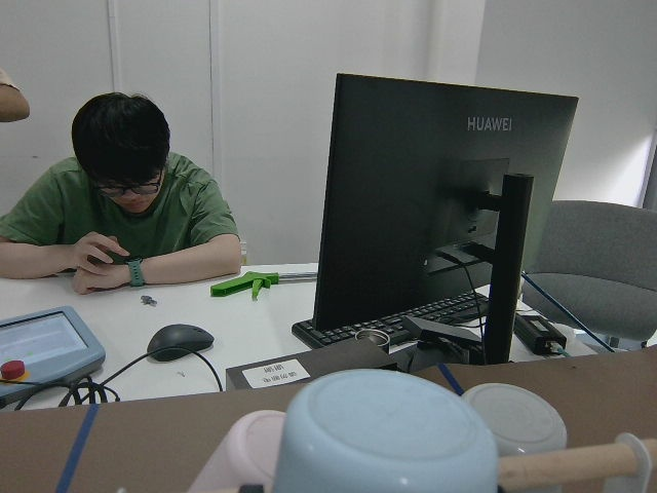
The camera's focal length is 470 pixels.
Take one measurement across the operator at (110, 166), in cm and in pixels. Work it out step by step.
Physical span ≈ 40.8 cm
Edge pixels: (102, 94), (123, 285)
Span in the image = sqrt((123 - 102)^2 + (285 - 94)^2) = 192 px
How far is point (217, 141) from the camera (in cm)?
227.3
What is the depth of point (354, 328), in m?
0.873
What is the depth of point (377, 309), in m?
0.656
